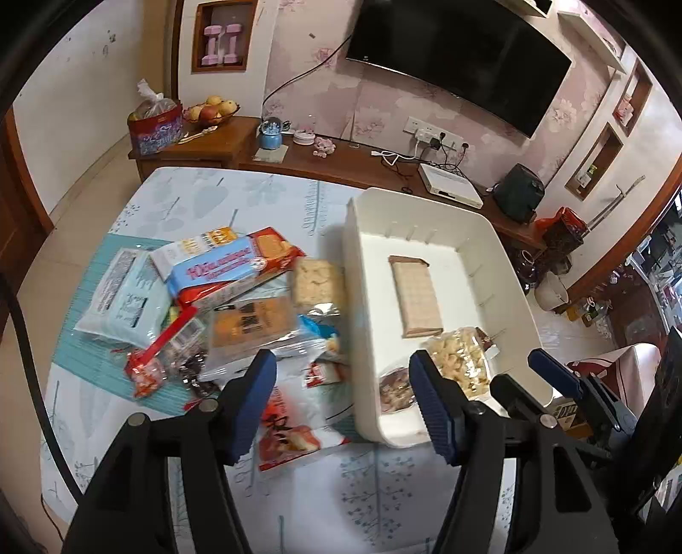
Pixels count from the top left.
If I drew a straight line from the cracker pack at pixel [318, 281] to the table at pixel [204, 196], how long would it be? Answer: Roughly 26.3 cm.
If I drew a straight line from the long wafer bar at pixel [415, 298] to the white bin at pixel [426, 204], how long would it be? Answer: Roughly 14.0 cm.
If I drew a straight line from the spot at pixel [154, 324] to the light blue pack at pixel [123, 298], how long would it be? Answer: Roughly 5.6 cm.
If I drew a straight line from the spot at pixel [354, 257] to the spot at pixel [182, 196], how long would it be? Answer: Roughly 32.2 cm.
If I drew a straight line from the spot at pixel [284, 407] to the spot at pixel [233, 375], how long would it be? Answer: Roughly 5.0 cm.
